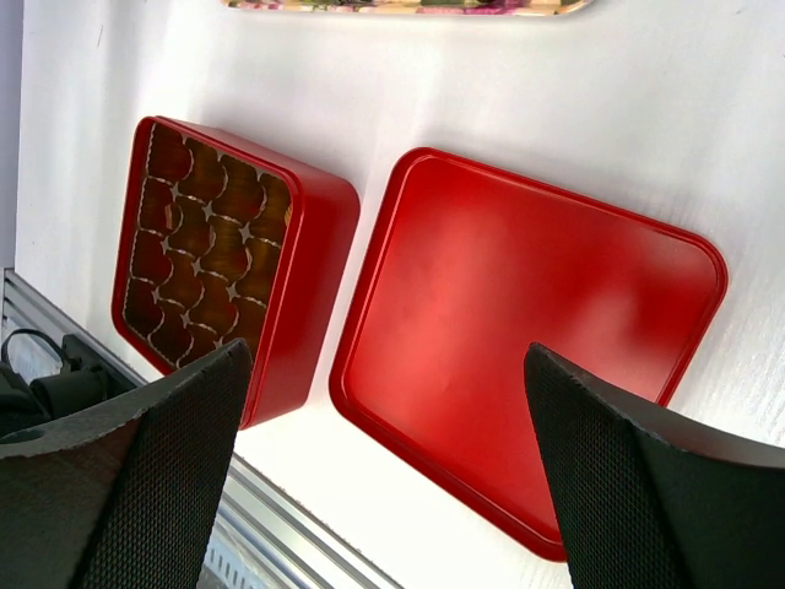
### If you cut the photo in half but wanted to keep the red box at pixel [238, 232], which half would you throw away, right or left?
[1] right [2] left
[1]

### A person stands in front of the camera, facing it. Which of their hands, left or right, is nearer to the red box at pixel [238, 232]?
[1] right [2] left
[1]

